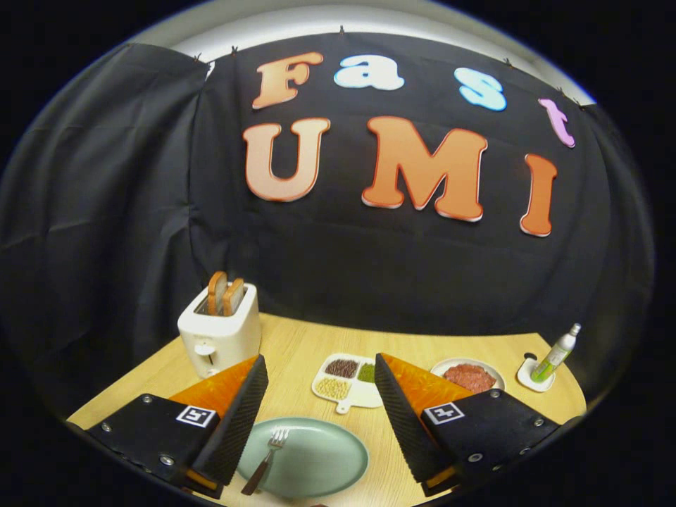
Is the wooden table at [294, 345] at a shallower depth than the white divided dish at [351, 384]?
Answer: no
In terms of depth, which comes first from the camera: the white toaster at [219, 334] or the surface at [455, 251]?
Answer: the white toaster at [219, 334]
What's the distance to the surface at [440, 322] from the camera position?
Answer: roughly 691 mm
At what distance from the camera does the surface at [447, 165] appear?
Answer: roughly 546 mm
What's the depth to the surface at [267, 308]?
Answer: roughly 836 mm
